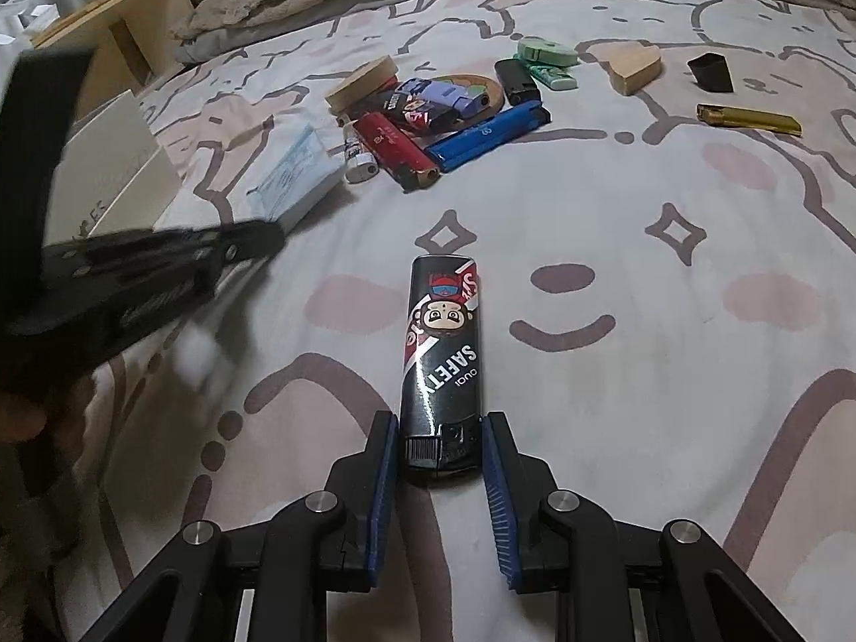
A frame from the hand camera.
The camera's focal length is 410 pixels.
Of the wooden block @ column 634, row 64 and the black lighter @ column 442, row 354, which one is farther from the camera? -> The wooden block
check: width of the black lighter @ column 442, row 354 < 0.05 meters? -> Yes
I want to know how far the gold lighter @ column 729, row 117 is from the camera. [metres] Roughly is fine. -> Roughly 0.18 meters
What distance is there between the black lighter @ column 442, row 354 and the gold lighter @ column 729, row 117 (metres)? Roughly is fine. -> Roughly 0.23 meters
